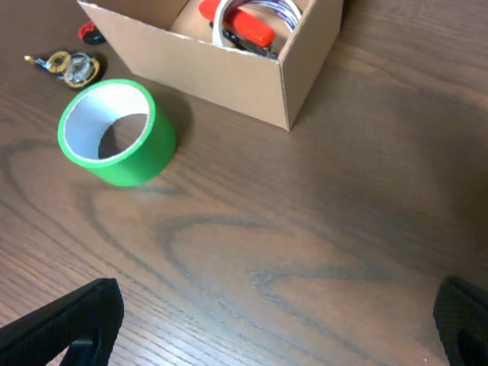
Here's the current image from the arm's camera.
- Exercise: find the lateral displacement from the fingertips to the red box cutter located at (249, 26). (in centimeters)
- Left: 2.8 cm
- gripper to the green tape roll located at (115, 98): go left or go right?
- Left
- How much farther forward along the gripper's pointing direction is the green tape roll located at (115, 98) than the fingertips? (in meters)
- 0.248 m
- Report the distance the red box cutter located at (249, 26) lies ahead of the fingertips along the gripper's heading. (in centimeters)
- 27.9 cm
